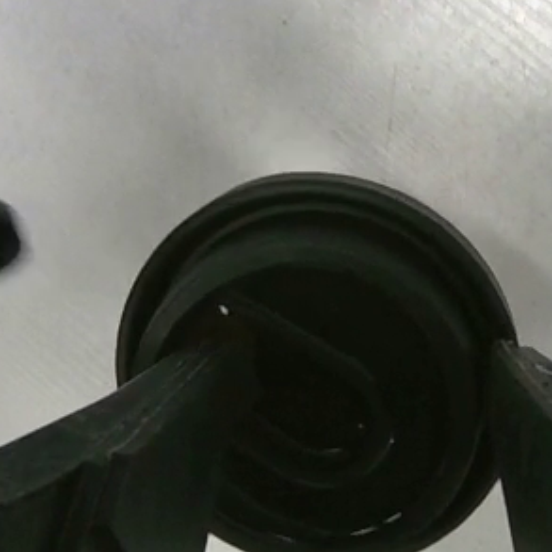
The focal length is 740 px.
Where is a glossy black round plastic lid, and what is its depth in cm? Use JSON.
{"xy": [372, 309], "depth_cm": 14.6}
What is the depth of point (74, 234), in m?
0.28
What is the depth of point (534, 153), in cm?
23.1
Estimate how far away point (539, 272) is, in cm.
23.7
